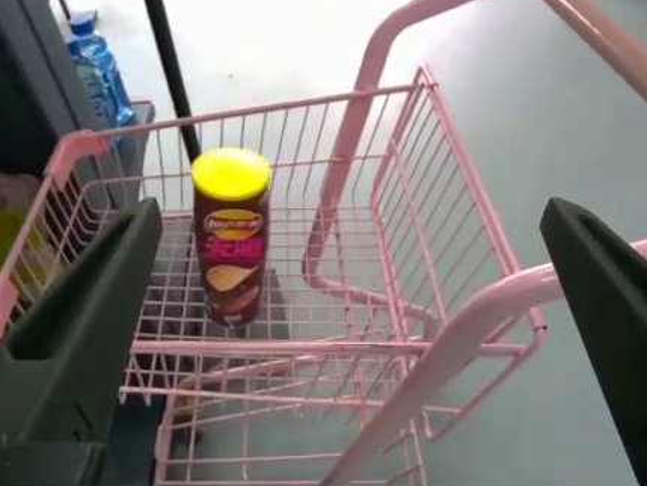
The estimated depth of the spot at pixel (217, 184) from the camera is 16.5 inches.
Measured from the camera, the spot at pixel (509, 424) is 41.5 inches away.
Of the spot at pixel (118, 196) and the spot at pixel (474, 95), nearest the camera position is the spot at pixel (118, 196).
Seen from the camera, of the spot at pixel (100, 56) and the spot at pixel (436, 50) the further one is the spot at pixel (436, 50).
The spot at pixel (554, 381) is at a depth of 43.7 inches.
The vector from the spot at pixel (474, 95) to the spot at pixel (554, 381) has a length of 46.7 inches.
